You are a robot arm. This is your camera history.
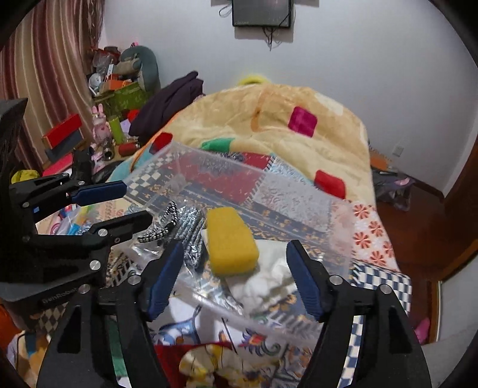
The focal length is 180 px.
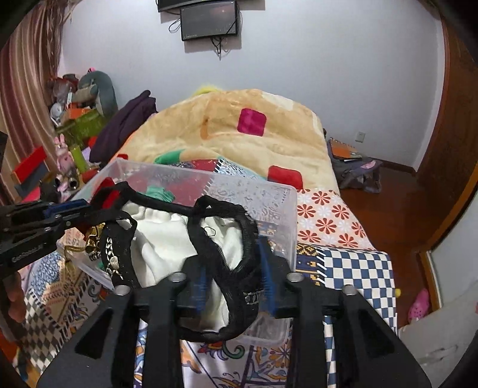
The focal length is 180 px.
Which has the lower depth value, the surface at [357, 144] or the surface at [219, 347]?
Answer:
the surface at [219, 347]
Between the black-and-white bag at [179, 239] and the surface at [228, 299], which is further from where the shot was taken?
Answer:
The black-and-white bag at [179, 239] is the farther one.
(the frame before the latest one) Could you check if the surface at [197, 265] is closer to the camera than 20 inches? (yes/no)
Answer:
yes
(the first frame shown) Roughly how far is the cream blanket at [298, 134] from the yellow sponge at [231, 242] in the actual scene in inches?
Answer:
Estimated: 18.1 inches.
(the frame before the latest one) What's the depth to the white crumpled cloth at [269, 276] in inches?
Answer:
About 5.9 inches.
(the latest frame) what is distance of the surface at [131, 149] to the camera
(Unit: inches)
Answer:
I'd estimate 21.6 inches.
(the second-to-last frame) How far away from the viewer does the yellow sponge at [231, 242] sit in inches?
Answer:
Close to 5.5 inches.
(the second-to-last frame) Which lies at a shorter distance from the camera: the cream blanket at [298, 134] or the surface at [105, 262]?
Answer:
Closer: the surface at [105, 262]
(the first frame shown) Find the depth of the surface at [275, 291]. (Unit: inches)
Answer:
I'd estimate 5.8 inches.
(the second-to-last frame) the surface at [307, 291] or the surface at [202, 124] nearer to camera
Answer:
The surface at [307, 291], I think.
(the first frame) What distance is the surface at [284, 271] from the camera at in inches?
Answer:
The surface at [284, 271] sits about 6.2 inches away.
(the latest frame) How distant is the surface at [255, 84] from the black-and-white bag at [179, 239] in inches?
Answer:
Just about 52.9 inches.
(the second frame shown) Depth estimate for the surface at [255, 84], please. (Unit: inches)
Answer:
It's 45.2 inches away.
